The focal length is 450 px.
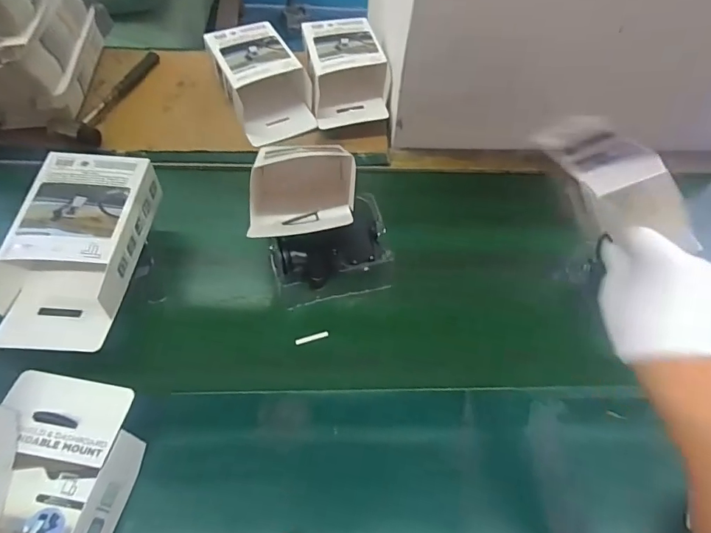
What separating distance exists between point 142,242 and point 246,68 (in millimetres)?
410

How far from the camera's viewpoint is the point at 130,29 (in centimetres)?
167.1

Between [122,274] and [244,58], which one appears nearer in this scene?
[122,274]

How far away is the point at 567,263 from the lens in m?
0.563

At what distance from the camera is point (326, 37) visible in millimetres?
868

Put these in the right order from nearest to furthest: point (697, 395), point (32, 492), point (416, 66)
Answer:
point (697, 395)
point (32, 492)
point (416, 66)

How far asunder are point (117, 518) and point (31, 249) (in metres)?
0.355

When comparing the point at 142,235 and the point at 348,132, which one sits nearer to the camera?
the point at 142,235

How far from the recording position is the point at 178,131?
0.867 m

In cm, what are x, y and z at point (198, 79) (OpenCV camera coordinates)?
(-31.7, -37.9, 89.9)

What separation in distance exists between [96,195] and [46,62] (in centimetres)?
36.0

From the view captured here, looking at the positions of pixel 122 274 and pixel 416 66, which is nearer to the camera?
pixel 122 274

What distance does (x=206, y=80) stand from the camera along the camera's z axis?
0.899m

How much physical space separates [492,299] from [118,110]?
771mm

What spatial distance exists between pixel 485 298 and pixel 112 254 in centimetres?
47.5

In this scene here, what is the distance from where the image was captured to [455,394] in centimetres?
58.3

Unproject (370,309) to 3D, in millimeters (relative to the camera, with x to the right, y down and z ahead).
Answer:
(21, 61, 631)

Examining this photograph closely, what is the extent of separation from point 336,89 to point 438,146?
0.219m

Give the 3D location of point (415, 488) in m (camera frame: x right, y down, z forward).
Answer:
(0.077, 0.282, 0.564)

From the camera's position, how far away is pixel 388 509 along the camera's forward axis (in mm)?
557

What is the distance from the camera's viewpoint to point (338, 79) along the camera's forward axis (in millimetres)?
829

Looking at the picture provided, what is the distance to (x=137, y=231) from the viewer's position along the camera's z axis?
1.923 feet

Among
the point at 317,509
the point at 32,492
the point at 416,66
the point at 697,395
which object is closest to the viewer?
the point at 697,395
